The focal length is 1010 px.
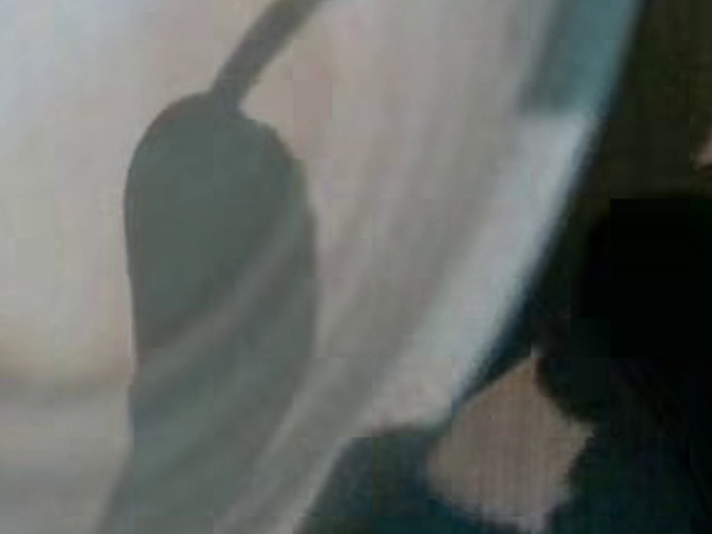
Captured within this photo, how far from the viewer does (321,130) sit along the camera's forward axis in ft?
0.391

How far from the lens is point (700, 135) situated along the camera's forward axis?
0.357 ft

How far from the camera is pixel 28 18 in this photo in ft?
0.484

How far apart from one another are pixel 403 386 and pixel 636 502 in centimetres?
4.7

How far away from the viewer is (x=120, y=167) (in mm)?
132

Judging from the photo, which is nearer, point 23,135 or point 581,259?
point 581,259

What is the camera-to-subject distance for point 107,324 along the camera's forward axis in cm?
12.7

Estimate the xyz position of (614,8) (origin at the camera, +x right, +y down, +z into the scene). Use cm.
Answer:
(1.8, -1.8, 7.3)

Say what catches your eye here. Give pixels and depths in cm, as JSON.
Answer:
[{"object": "bowl", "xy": [40, 58], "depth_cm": 14.4}]

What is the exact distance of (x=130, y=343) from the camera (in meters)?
0.125

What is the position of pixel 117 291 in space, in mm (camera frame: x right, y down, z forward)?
(-30, 3, 128)

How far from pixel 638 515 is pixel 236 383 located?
1.72 inches

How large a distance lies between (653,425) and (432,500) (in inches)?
0.89

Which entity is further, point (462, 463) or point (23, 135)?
point (23, 135)

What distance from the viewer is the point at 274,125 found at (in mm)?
122

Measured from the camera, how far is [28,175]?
0.140 metres

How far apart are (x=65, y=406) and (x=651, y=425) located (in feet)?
0.224
